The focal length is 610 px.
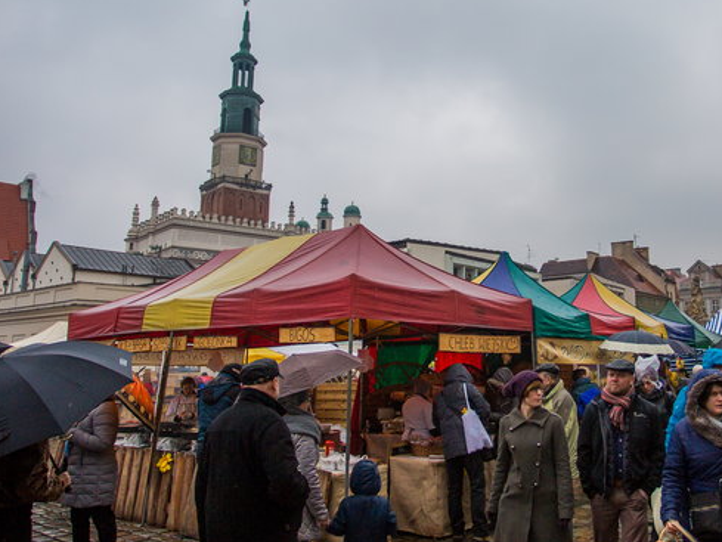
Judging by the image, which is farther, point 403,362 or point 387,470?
point 403,362

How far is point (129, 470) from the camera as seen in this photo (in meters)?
8.71

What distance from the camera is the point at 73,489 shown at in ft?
19.2

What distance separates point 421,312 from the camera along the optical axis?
7.32 metres

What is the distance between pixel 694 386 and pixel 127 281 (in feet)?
142

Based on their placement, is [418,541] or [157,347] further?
[157,347]

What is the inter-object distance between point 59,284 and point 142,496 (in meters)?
38.5

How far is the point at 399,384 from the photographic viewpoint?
1158 cm

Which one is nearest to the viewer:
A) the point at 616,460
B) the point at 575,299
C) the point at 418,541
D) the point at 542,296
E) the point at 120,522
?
the point at 616,460

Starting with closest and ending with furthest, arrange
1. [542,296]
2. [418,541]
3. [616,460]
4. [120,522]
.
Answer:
[616,460] → [418,541] → [120,522] → [542,296]

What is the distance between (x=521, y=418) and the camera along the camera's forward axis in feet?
14.3

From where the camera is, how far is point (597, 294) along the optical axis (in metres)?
13.9

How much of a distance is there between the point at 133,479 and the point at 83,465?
2857 millimetres

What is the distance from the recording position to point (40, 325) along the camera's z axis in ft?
136

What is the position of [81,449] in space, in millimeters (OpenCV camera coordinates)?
(-2507, 1646, 6010)

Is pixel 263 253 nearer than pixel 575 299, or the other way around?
pixel 263 253

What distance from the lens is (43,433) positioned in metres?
3.54

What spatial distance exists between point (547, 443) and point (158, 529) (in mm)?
5615

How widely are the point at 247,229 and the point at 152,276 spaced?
22.4 meters

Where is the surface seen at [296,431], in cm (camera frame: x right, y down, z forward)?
(-46, 120, 463)

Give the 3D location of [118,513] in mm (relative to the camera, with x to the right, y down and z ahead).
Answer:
(-3154, 3235, 8647)

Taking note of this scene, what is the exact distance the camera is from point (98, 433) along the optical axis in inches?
234

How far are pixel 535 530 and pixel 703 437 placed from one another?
1.40m
